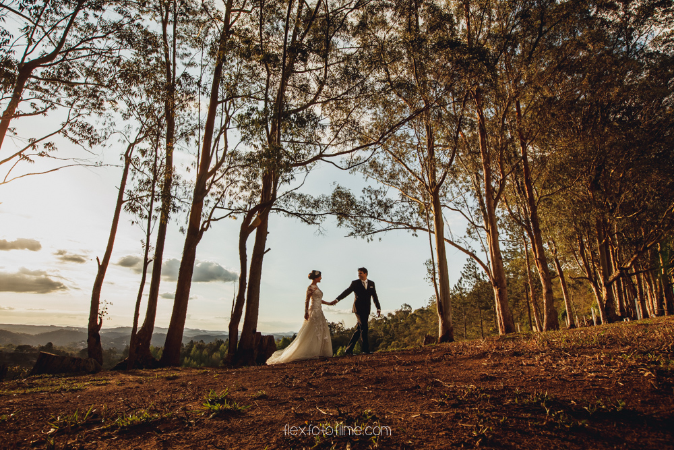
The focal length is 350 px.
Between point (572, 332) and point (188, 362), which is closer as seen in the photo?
point (572, 332)

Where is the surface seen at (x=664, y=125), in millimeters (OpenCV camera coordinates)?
(13977, -4252, 15125)

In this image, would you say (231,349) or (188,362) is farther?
(188,362)

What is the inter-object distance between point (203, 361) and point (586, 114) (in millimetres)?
45156

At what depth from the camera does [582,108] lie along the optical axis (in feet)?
52.5

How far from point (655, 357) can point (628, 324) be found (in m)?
6.37

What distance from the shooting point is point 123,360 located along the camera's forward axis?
1130cm

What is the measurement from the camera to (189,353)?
4678 centimetres

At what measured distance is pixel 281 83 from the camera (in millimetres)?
10227

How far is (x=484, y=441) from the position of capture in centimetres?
279

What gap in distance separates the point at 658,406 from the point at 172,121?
634 inches

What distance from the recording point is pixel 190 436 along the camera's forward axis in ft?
10.7

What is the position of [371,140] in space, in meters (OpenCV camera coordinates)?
(1.27, -3.15, 13.28)

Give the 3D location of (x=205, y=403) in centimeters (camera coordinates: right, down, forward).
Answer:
(-149, 203, 403)

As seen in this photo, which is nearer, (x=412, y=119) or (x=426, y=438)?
(x=426, y=438)

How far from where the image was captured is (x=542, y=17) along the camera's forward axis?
13641 mm

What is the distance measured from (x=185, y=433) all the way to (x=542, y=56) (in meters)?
17.9

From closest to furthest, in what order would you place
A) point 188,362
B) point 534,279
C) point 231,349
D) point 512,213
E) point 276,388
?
point 276,388
point 231,349
point 512,213
point 534,279
point 188,362

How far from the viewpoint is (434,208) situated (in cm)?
1288

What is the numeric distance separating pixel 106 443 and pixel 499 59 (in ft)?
55.9

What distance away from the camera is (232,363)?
34.2 ft

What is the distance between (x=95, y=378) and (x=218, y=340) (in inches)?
1802

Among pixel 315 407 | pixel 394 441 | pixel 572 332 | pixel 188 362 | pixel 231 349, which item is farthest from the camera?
pixel 188 362
